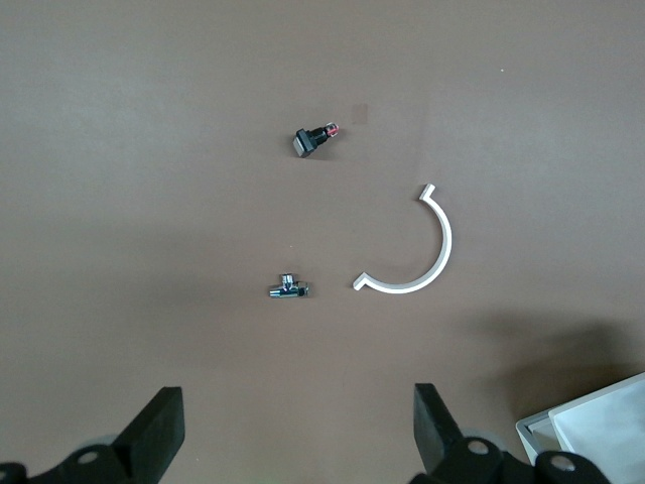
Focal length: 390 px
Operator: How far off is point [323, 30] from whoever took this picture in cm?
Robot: 55.6
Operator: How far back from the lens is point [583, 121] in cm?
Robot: 57.0
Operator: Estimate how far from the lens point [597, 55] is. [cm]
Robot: 55.6
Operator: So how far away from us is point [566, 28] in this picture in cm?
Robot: 55.1
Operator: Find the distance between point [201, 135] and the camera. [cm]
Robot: 58.4
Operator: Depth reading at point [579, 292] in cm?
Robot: 61.2
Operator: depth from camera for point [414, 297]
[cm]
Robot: 61.8
